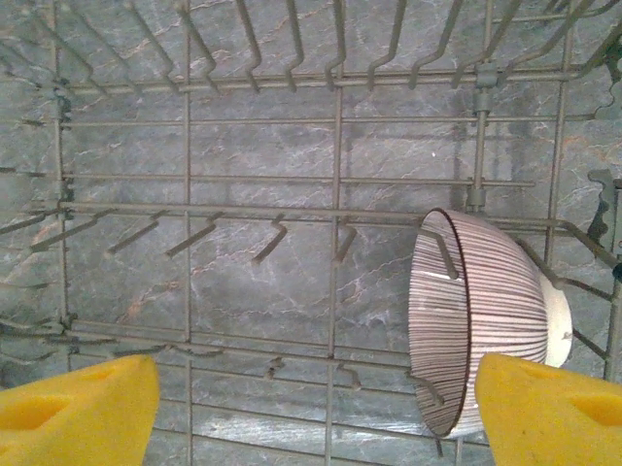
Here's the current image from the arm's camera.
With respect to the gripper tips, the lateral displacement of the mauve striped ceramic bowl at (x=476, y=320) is 6.0 cm right.
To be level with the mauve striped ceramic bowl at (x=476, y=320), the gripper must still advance 4.3 cm.
